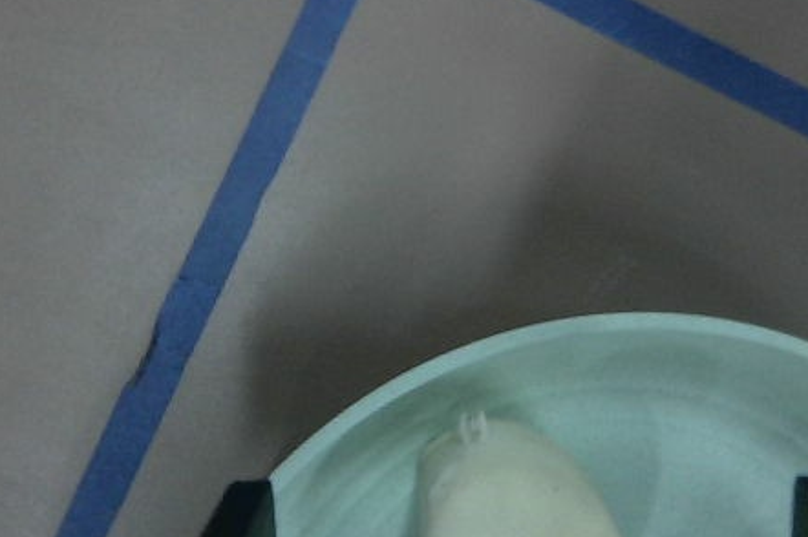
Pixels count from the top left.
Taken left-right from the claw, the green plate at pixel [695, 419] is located 4 centimetres right.
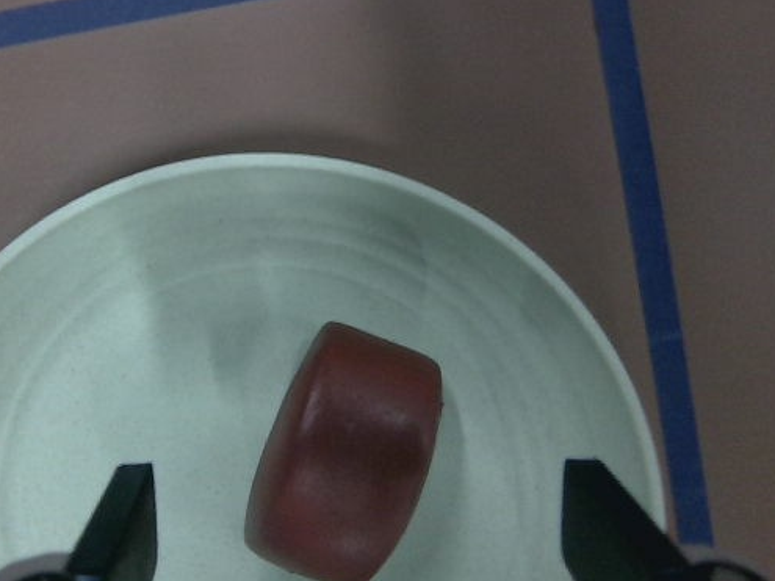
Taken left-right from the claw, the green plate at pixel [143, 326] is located 6 centimetres left.
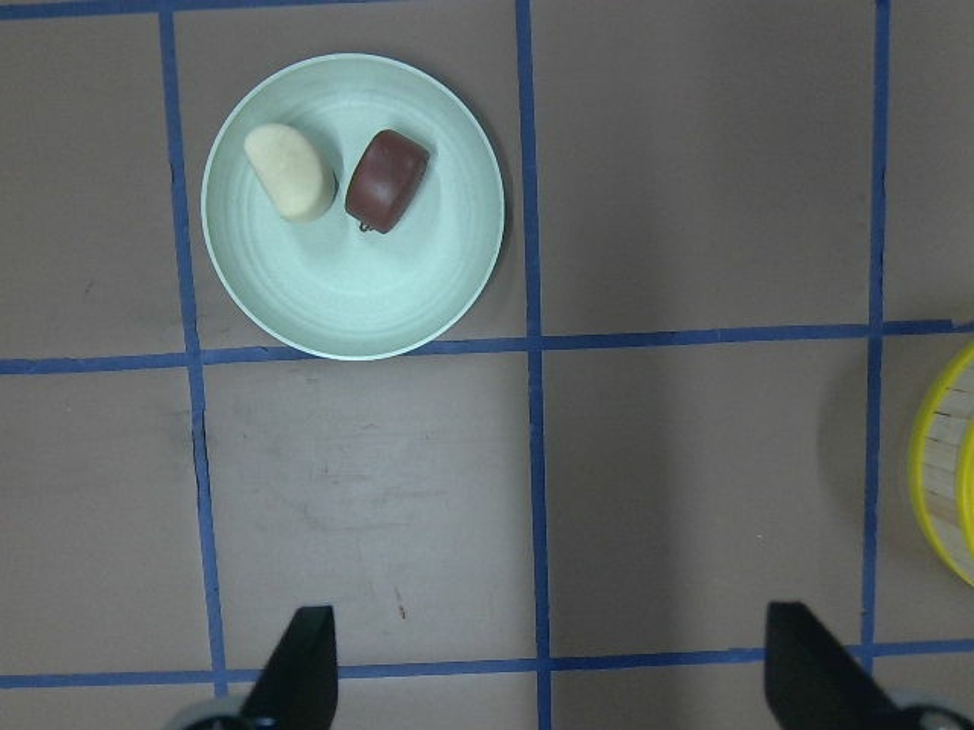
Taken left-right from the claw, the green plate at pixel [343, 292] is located 12 centimetres left.
